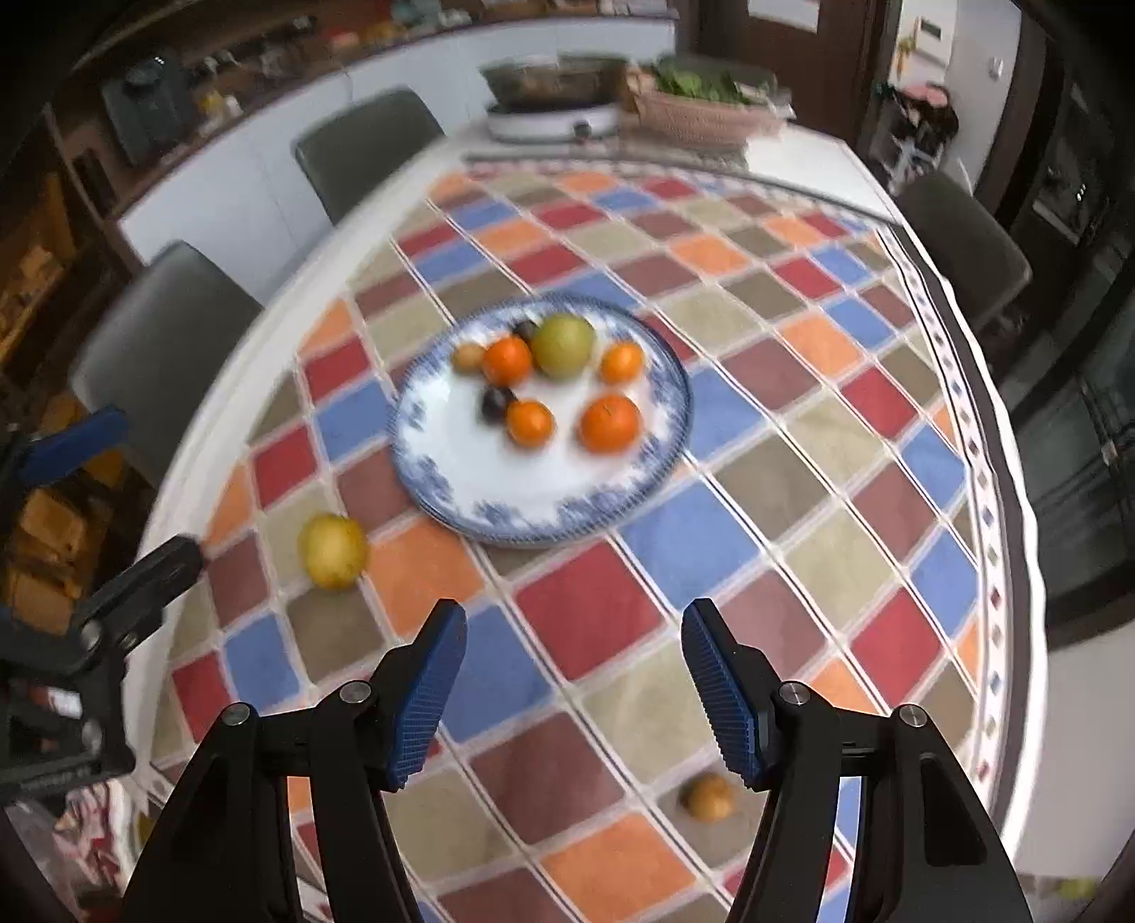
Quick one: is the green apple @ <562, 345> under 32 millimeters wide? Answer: no
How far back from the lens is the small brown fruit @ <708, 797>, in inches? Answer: Somewhere near 7.0 inches.
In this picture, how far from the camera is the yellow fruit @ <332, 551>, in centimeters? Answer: 23.1 centimeters, roughly.
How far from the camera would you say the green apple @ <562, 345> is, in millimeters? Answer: 289 millimeters.
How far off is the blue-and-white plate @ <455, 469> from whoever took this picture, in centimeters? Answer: Depth: 28.9 centimeters.
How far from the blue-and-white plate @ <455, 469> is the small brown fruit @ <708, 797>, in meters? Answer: Around 0.254 meters, point to point.
